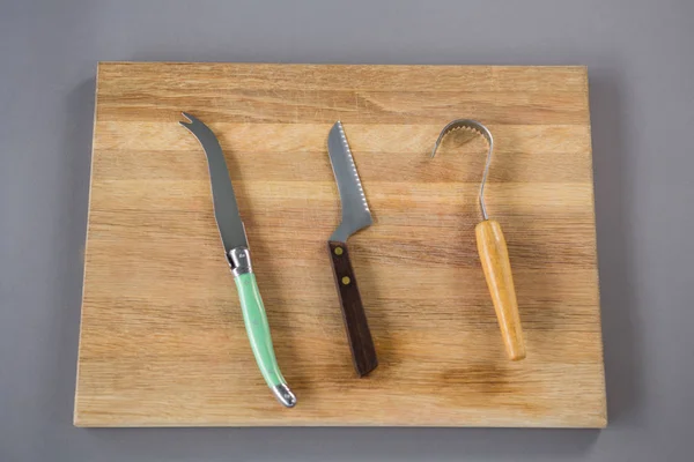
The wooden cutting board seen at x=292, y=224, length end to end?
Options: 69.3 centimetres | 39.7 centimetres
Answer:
39.7 centimetres
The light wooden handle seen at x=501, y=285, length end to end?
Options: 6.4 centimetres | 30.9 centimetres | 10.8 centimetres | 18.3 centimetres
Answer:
10.8 centimetres
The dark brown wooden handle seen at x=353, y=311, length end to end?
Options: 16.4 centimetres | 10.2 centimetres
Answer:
10.2 centimetres
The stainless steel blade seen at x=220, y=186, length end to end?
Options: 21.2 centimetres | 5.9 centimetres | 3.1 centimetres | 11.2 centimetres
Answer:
11.2 centimetres
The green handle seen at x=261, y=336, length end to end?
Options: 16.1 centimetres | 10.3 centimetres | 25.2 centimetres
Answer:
10.3 centimetres
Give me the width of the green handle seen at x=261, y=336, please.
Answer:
1.5 centimetres
